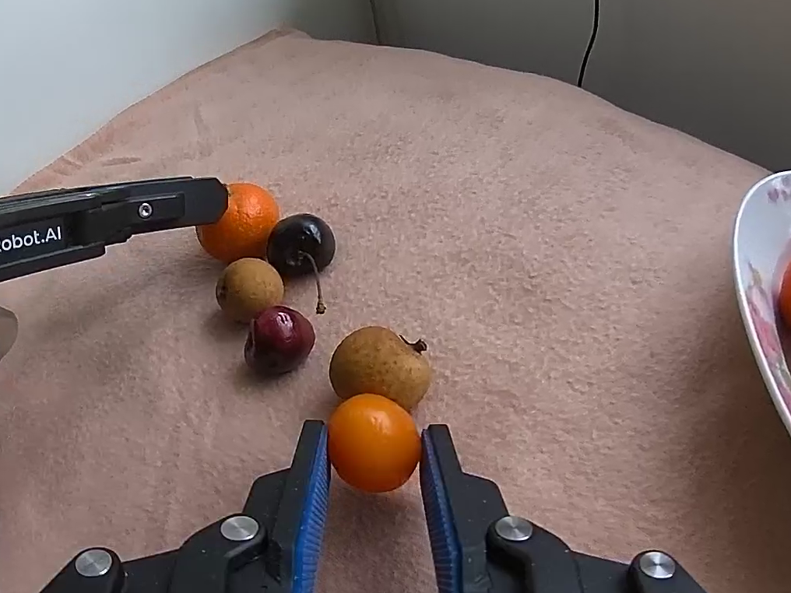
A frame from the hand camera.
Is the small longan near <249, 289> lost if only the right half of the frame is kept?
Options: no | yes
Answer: yes
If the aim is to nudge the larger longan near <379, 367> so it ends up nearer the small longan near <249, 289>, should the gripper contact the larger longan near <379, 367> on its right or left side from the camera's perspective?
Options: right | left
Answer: right
